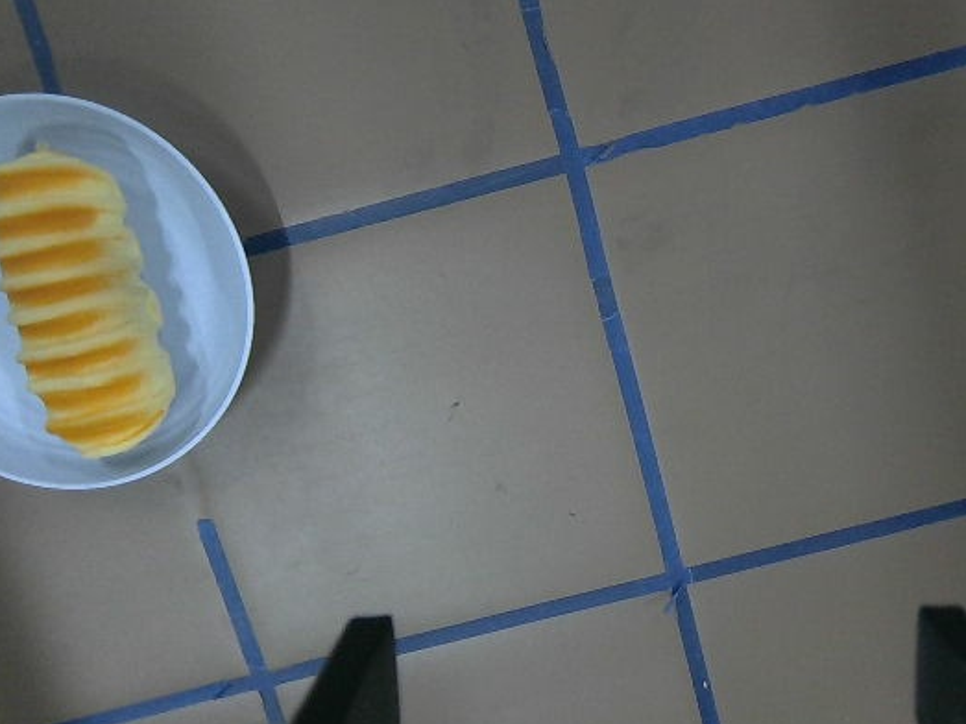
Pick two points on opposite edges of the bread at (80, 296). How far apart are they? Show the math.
True size ≈ 15.2 cm
Endpoints: (42, 149), (120, 452)
Apparent size = √((120 − 42)² + (452 − 149)²) = 313 px
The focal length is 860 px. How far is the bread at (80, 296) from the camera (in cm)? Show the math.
Depth = focal length × true size / apparent size = 860 × 15.2 / 313 = 41.8 cm
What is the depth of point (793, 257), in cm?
45.6
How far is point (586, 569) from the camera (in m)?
0.49
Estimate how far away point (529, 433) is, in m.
0.47
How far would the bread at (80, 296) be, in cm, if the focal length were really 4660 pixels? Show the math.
Depth = focal length × true size / apparent size = 4660 × 15.2 / 313 = 226.3 cm
